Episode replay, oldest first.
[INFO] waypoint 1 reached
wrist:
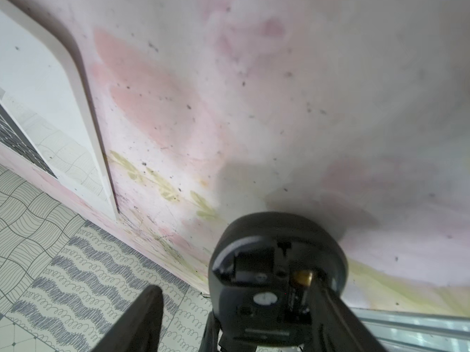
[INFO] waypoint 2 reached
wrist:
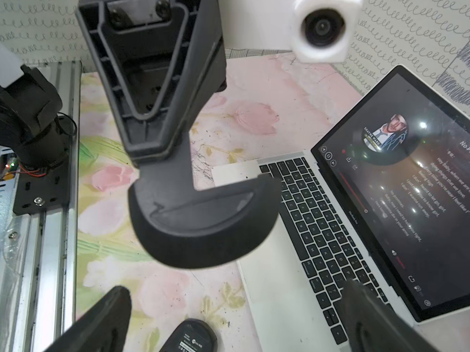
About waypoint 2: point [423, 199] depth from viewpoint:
0.34 m
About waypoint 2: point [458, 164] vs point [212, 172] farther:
Point [212, 172]
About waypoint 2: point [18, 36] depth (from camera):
0.51 m
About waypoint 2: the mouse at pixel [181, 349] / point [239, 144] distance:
0.34 m
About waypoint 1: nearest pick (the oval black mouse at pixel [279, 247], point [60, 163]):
The oval black mouse at pixel [279, 247]
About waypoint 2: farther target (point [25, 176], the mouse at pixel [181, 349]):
Point [25, 176]
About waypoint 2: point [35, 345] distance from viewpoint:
0.28 m
